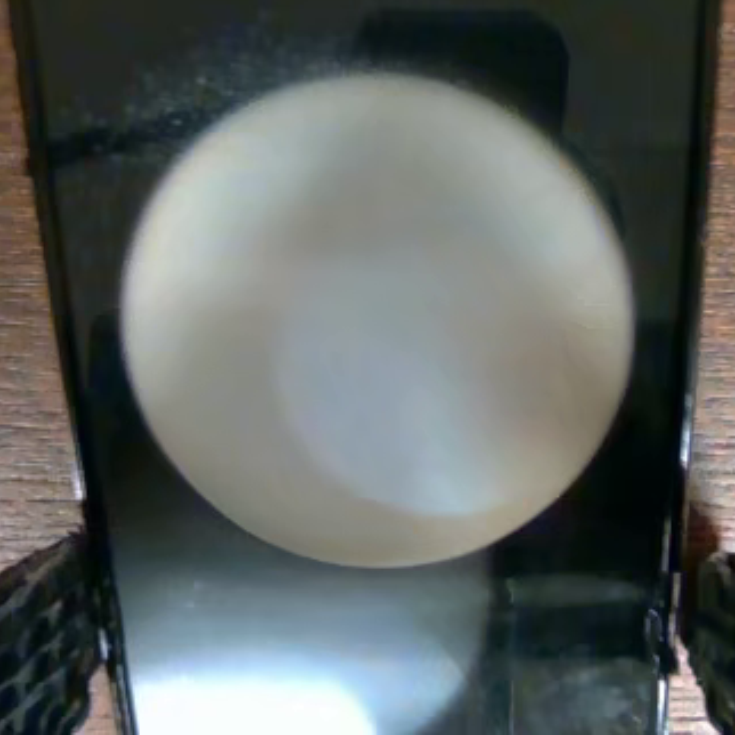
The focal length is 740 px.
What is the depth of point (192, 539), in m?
0.094
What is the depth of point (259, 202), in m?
0.083
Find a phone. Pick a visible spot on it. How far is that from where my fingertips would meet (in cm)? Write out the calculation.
Where the fingertips would meet: pixel (407, 588), depth ≈ 9.5 cm
Phone: pixel (188, 12), depth ≈ 8.1 cm
Forward = object depth − fingertip depth = 8.1 − 9.5 = -1.4 cm
Right of the fingertips ≈ -2.4 cm
Down from the fingertips ≈ -6.8 cm
Total distance = √(forward² + right² + down²) = √((-1.4)² + (-2.4)² + (-6.8)²) = 7.3 cm
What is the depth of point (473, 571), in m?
0.095
